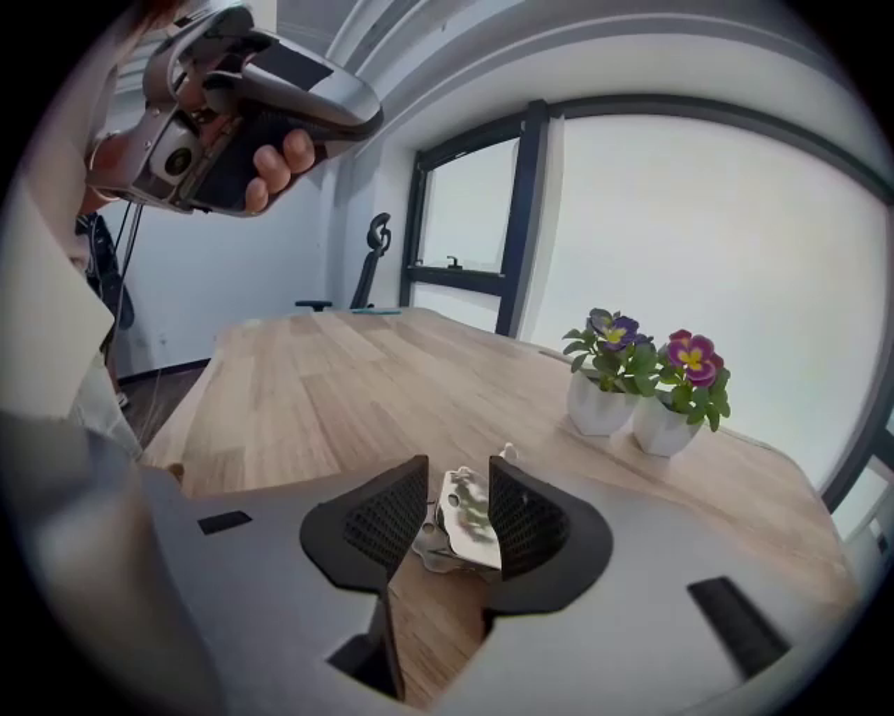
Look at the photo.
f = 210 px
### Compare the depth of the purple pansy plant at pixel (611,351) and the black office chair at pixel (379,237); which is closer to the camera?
purple pansy plant

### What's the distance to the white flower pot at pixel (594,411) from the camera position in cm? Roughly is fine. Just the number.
22

